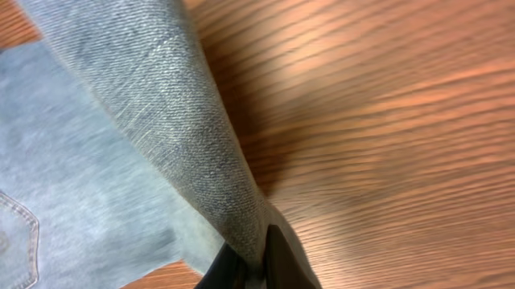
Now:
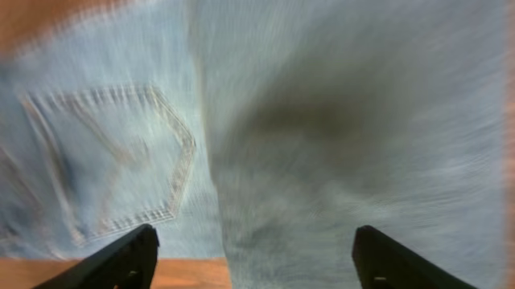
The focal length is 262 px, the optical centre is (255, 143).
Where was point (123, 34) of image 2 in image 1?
out of view
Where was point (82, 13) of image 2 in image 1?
out of view
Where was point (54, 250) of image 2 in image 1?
out of view
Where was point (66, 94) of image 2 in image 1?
out of view
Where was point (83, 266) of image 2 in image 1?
on the gripper
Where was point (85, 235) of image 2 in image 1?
out of view
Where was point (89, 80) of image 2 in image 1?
out of view
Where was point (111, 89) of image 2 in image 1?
out of view
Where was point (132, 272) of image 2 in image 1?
on the gripper
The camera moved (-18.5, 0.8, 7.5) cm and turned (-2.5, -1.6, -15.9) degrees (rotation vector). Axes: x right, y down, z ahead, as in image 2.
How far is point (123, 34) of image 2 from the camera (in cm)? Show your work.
In image 1: out of view, so can't triangulate
Estimated depth ≈ 21.9 cm
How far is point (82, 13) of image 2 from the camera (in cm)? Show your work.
In image 1: out of view, so can't triangulate
Estimated depth ≈ 22.6 cm
